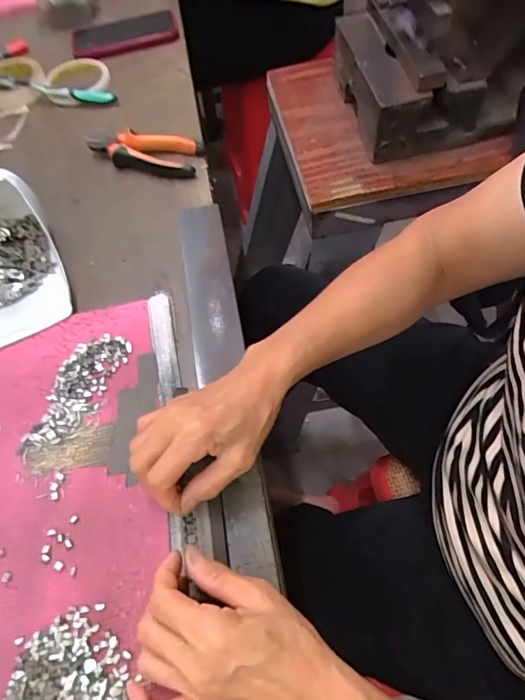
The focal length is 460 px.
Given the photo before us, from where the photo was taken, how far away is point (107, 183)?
58.7cm

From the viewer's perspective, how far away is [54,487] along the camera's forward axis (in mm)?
384

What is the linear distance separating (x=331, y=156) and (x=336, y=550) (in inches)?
20.04

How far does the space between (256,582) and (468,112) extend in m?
0.576

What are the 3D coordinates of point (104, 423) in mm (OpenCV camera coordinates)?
(-142, 66, 412)

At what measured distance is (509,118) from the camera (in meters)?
0.597

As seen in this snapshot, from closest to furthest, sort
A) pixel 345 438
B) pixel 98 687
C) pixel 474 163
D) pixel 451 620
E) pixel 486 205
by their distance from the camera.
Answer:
pixel 98 687
pixel 486 205
pixel 451 620
pixel 474 163
pixel 345 438

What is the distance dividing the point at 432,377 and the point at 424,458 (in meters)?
0.102

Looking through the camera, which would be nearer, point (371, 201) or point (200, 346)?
point (200, 346)

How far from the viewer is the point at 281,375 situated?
353mm

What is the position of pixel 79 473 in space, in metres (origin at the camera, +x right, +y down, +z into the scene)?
(-0.156, 0.105, 0.391)

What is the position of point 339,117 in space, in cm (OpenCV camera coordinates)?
(10.8, -32.8, 66.4)

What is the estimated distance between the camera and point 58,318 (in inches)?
18.55

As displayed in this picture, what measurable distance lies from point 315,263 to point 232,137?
0.787 metres

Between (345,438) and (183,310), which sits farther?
(345,438)

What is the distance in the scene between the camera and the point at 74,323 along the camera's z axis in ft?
1.535

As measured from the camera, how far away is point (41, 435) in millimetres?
408

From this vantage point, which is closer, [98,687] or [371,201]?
[98,687]

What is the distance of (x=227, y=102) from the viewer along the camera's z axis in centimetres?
118.6

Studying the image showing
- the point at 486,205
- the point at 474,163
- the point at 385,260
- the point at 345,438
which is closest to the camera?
the point at 486,205

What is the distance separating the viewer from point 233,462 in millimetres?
334

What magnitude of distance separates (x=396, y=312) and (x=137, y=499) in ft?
0.886

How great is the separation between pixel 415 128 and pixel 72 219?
1.417 feet
